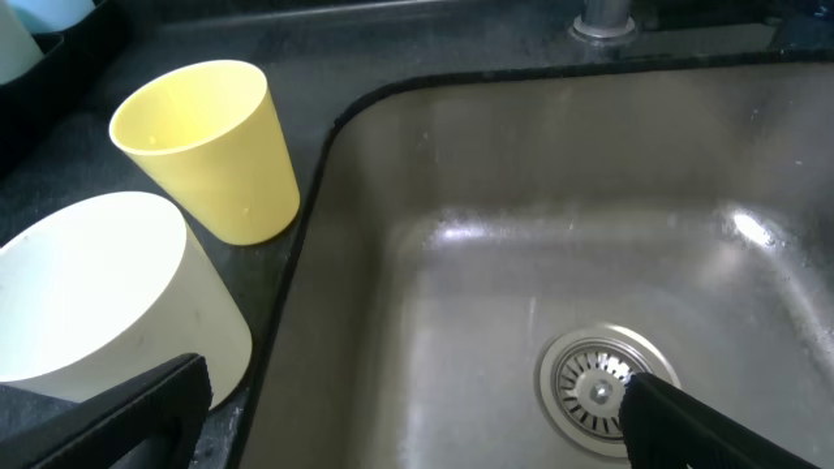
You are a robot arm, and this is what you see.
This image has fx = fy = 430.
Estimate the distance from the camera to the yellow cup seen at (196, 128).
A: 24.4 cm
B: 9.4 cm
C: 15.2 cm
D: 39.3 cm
A
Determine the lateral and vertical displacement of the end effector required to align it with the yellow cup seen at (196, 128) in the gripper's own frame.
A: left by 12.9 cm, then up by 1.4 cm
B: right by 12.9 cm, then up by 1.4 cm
A
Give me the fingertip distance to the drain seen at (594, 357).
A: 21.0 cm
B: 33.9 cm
B
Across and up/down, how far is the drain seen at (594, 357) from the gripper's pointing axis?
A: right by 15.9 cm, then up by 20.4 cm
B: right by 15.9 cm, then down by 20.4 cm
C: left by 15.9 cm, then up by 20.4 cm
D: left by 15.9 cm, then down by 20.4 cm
B
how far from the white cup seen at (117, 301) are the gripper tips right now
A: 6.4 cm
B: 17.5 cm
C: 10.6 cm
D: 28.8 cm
C
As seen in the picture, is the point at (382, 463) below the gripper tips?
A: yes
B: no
A
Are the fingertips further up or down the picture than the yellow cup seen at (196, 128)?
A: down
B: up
A
